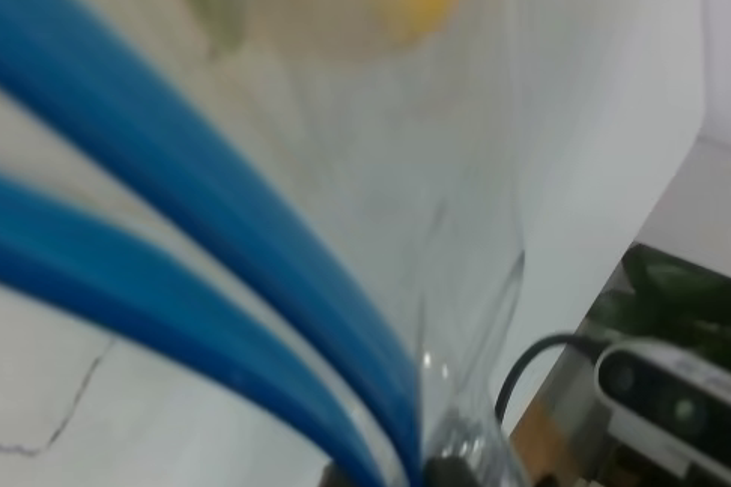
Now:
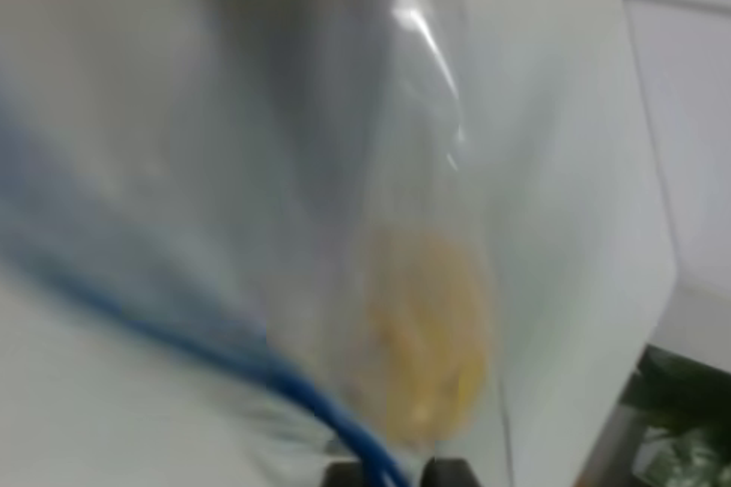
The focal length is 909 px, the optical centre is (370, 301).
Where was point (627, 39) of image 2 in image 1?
out of view
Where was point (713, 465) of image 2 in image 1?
hidden
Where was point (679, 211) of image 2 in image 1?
[708, 9]
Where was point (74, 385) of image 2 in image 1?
out of view
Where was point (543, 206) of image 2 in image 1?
out of view
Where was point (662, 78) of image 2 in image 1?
out of view
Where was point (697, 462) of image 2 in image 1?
hidden
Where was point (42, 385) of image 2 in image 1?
out of view
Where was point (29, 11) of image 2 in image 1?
out of view
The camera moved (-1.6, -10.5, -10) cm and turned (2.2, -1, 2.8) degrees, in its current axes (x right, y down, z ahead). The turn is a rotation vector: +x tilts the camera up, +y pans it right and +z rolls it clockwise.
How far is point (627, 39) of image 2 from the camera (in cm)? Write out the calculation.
Match in image 1: out of view, so can't triangulate
Depth ≈ 47.6 cm
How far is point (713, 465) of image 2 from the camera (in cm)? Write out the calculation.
Match in image 1: hidden, so can't triangulate
Depth ≈ 159.9 cm
